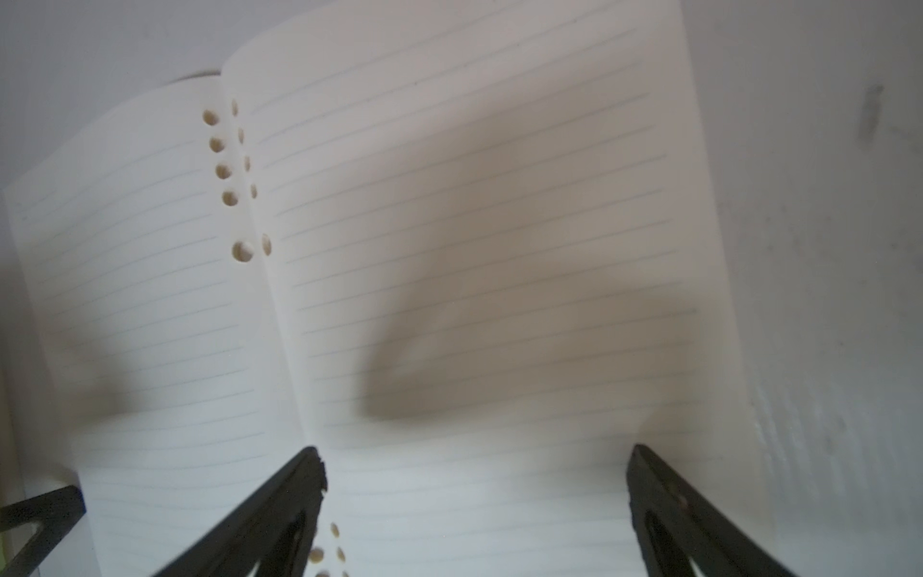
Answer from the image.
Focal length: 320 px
1. Aligning with the notebook at 376,247. Lateral correction? Vertical correction? A rough figure will do.
32 millimetres left; 48 millimetres up
2. Going 75 millimetres along the direction the fingers point: short of the lined page at 158,327 still?
no
3. Tell me the along-axis distance from the gripper's tips to the notebook at 376,247. A rough figure will do.
roughly 46 millimetres
4. How far to the left or right of where the gripper is pointing is the lined page at 158,327? A rough figure will do.
134 millimetres left
5. how far is the lined page at 158,327 off the gripper line vertically in the hand cam
A rough figure will do.
10 millimetres up
